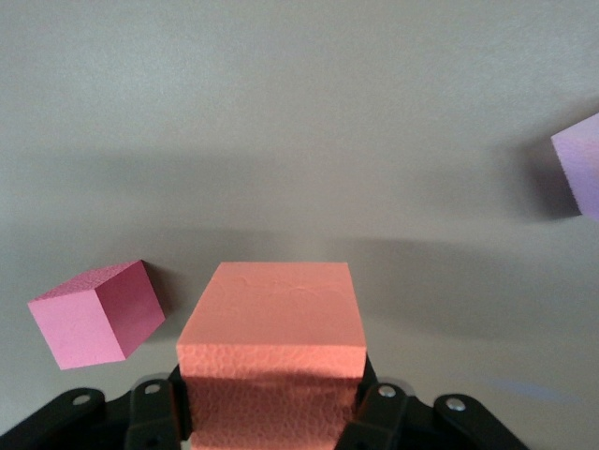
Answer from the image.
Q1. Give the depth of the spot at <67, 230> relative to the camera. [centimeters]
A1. ~31 cm

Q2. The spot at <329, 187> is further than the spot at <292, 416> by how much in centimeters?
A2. ~14 cm

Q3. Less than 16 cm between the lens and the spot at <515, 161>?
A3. No

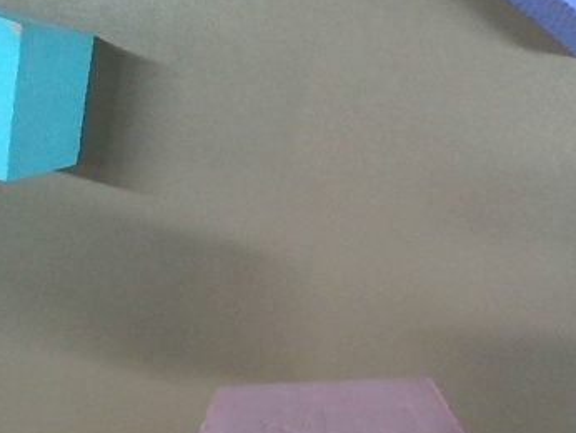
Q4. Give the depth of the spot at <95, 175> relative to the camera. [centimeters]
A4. ~32 cm

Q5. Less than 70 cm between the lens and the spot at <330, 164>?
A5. Yes

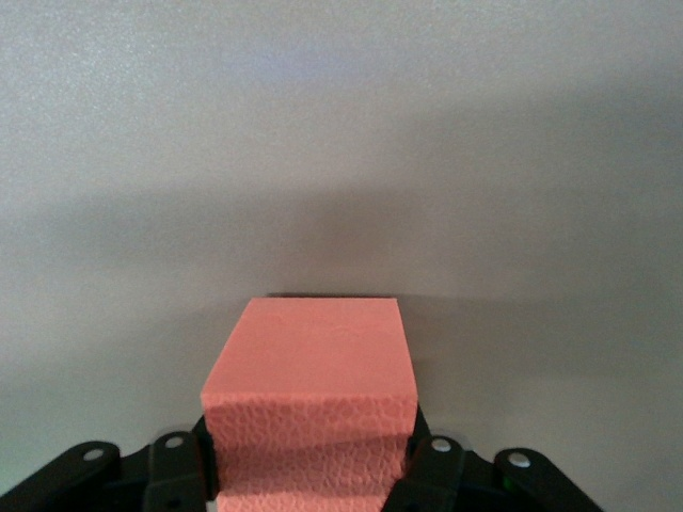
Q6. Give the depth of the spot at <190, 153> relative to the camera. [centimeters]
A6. ~15 cm

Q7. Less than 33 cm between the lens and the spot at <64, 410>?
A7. Yes

